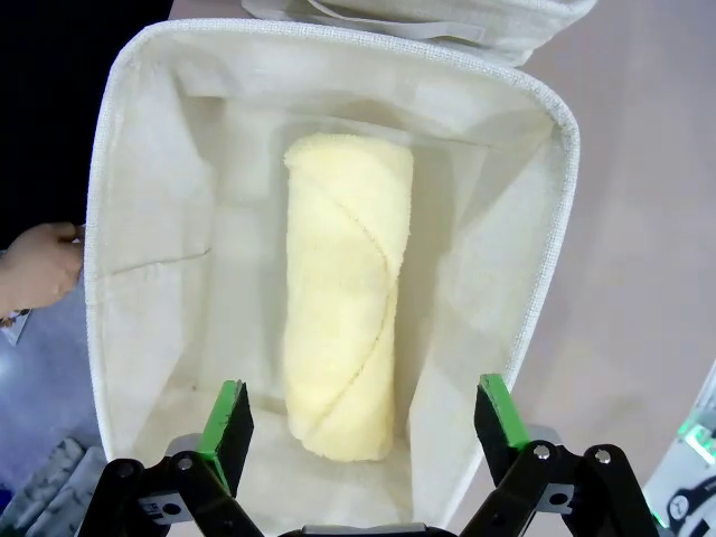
**closer one? the surface at column 615, row 517 / the surface at column 473, row 208
Answer in a sentence.**
Depth-wise, of the surface at column 615, row 517 and the surface at column 473, row 208, the nearer is the surface at column 615, row 517.

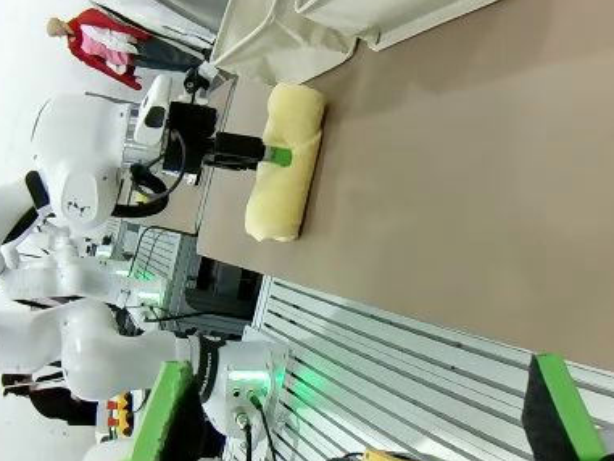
**closer one? the yellow towel located at column 279, row 203 / the surface at column 110, row 29
Answer in a sentence.**
Depth-wise, of the yellow towel located at column 279, row 203 and the surface at column 110, row 29, the nearer is the yellow towel located at column 279, row 203.

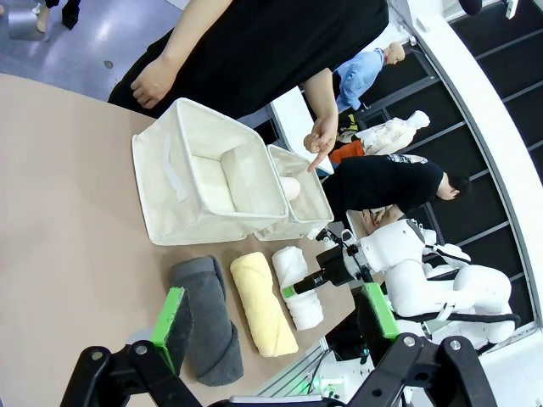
**closer one? the beige tabletop located at column 59, row 213 / the surface at column 346, row 70
Answer in a sentence.**
Depth-wise, of the beige tabletop located at column 59, row 213 and the surface at column 346, row 70, the nearer is the beige tabletop located at column 59, row 213.

